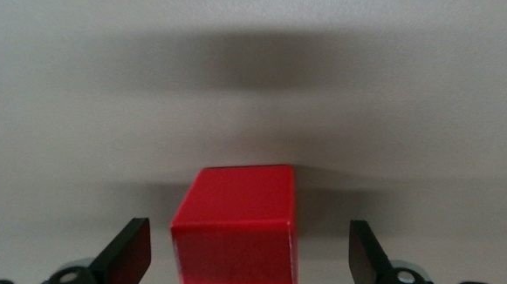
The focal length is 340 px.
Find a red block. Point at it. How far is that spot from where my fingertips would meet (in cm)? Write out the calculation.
Where the fingertips would meet: pixel (251, 227), depth ≈ 16.4 cm
Red block: pixel (233, 226), depth ≈ 13.1 cm
Ahead = object depth − fingertip depth = 13.1 − 16.4 = -3.3 cm
Right of the fingertips ≈ -0.5 cm
Down from the fingertips ≈ -1.3 cm
Straight-line distance = √(ahead² + right² + down²) = √((-3.3)² + (-0.5)² + (-1.3)²) = 3.6 cm
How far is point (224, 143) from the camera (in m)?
0.17
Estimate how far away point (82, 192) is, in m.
0.18
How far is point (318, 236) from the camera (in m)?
0.18
